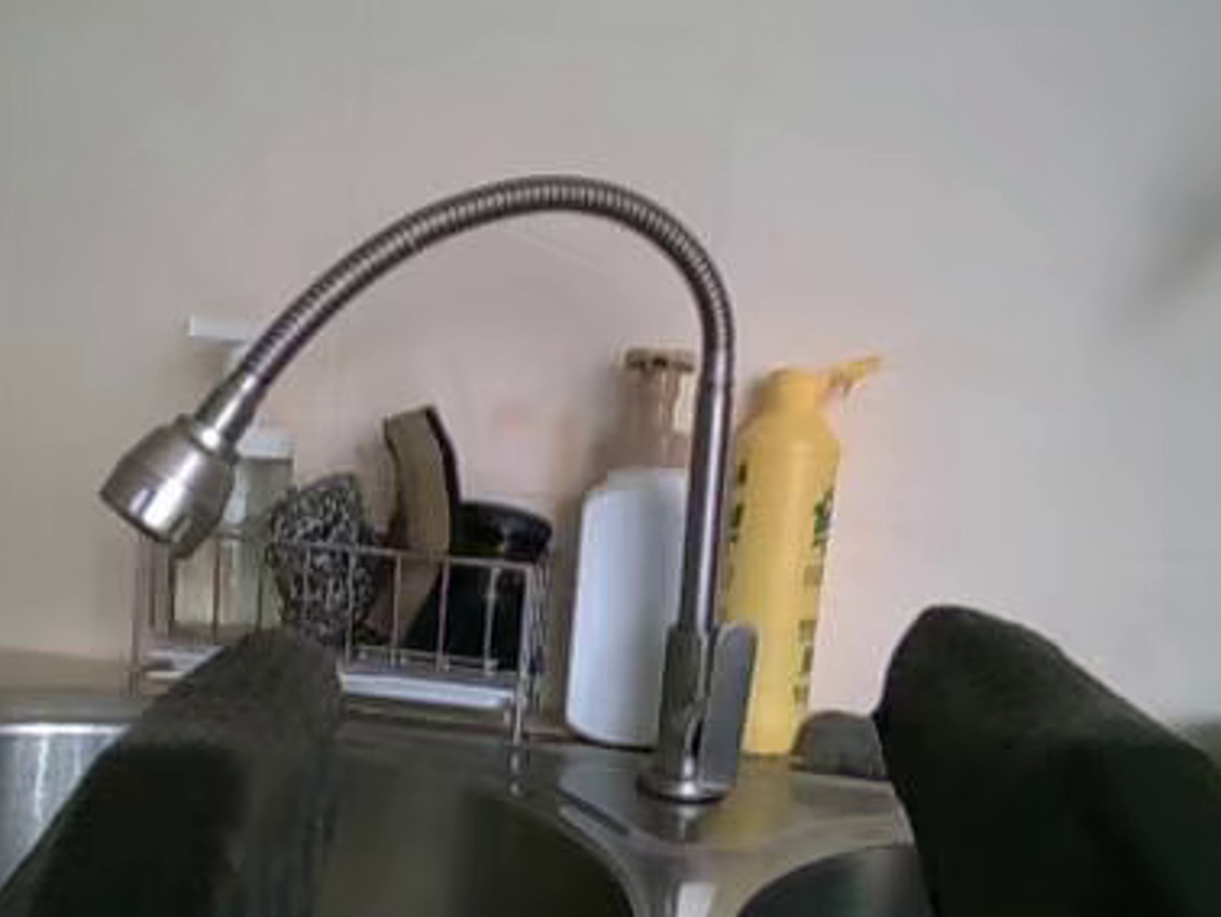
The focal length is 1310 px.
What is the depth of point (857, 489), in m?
0.651
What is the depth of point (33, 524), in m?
0.727
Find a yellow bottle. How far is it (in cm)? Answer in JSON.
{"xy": [786, 450], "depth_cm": 61.5}
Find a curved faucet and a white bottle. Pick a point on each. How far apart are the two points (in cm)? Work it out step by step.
Curved faucet: pixel (169, 482), depth ≈ 45.3 cm
White bottle: pixel (628, 553), depth ≈ 61.4 cm
Difference across the image ≈ 17.7 cm
Depth difference = 61.4 − 45.3 = 16.1 cm
Total distance = √(difference across the image² + depth difference²) = √(17.7² + 16.1²) = 23.9 cm
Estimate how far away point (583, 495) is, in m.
0.675
